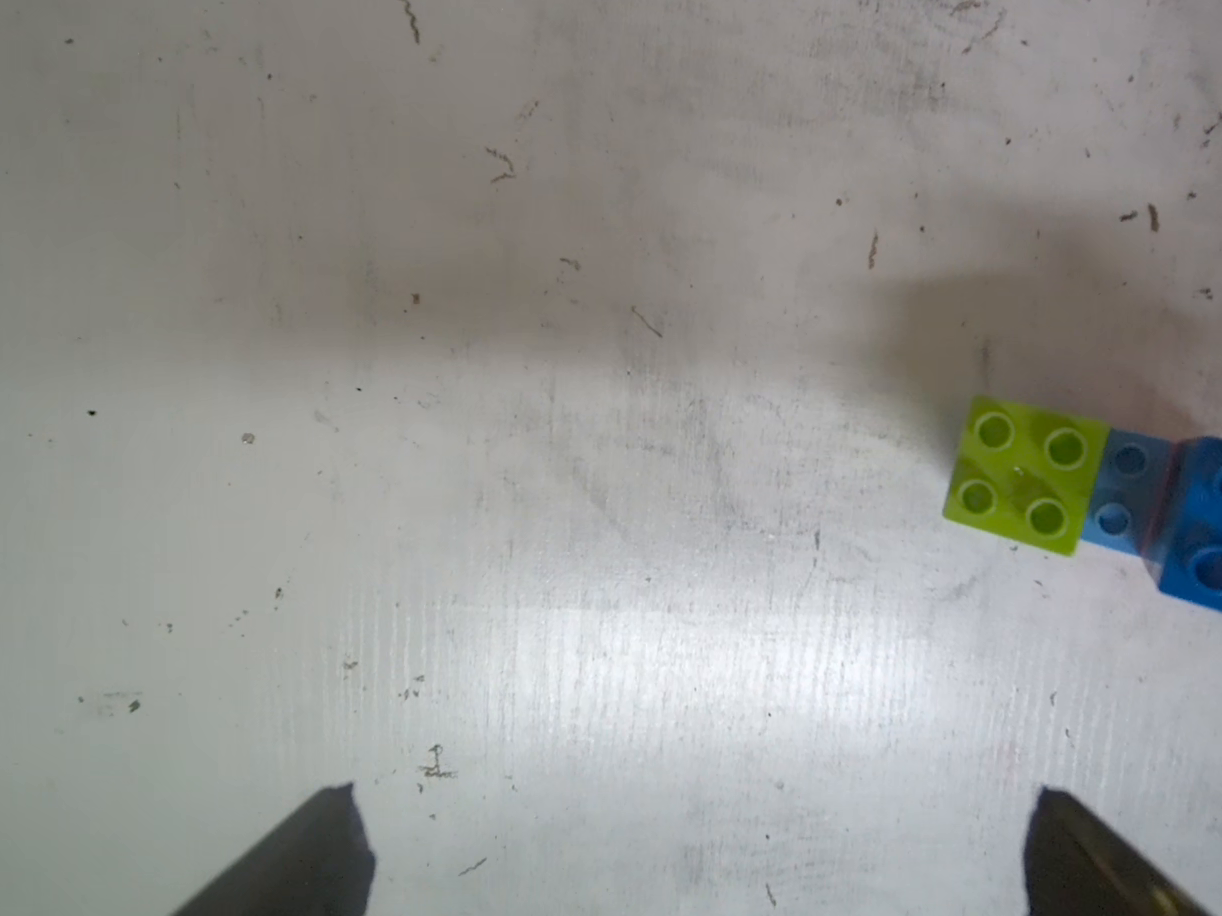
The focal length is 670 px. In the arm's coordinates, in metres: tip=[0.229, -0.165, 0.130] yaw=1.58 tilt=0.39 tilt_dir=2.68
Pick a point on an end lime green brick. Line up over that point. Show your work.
End lime green brick: at (1028, 450)
Where the gripper would land: (624, 568)
Offset right in the picture: about 0.104 m
Offset up in the picture: about 0.039 m
Picture right, in the arm's axes = (cos(yaw), sin(yaw)) = (cos(1.58), sin(1.58)) = (-0.009, 1.000)
Picture up, in the arm's axes = (-sin(yaw), cos(yaw)) = (-1.000, -0.009)
Move = offset right * picture right + offset up * picture up = 0.104 * (-0.009, 1.000) + 0.039 * (-1.000, -0.009) = (-0.040, 0.104) m
Goal = tip + move = (0.229, -0.165) + (-0.040, 0.104) = (0.189, -0.061) m
Length of the move = sqrt((-0.040)^2 + 0.104^2) = 0.111 m
Already lined up (within 0.02 m)? 0.111 >= 0.02, so no
